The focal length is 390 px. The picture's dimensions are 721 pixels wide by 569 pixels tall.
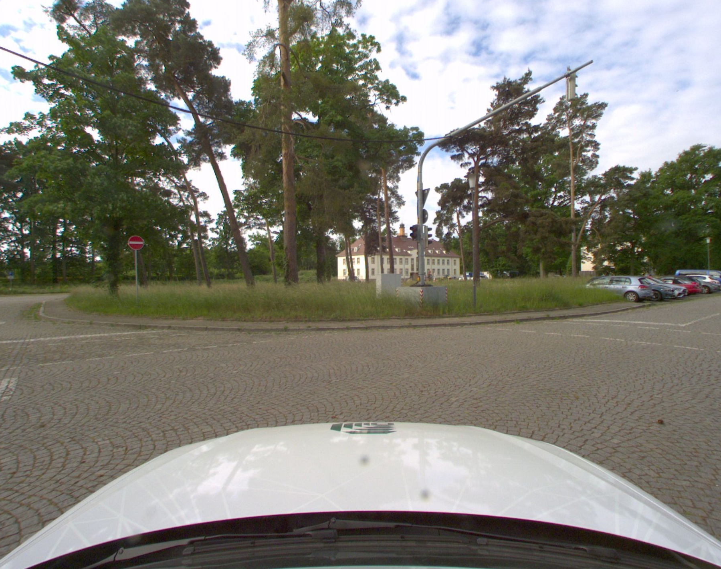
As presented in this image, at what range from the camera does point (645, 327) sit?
1122cm

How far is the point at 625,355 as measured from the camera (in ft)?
23.9

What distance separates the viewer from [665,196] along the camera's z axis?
77.6 meters

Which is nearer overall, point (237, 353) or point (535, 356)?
point (535, 356)

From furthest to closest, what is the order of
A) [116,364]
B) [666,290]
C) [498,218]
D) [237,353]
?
1. [498,218]
2. [666,290]
3. [237,353]
4. [116,364]

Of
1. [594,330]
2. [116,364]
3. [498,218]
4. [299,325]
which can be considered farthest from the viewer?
[498,218]

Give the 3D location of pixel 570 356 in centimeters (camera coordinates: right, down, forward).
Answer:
(389, 131, 726)

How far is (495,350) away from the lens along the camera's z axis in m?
7.94

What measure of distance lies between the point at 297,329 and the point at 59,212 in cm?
1259

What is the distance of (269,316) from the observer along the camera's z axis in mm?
13928

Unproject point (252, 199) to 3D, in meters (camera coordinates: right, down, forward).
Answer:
(-7.36, -5.73, 26.33)

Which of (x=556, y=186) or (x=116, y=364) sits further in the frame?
(x=556, y=186)

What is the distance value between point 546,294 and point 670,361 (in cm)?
1079

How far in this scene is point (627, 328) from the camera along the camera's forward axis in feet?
36.4

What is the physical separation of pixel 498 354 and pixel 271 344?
5171mm

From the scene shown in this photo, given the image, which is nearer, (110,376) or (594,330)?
(110,376)

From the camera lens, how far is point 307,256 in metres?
25.8

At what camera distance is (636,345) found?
830 cm

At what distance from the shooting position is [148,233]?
22118mm

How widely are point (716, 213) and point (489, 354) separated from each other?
97.7m

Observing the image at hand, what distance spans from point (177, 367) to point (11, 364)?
338cm

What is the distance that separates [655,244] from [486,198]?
6526cm

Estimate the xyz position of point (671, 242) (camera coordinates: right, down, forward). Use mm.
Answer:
(56667, -7636, 71246)
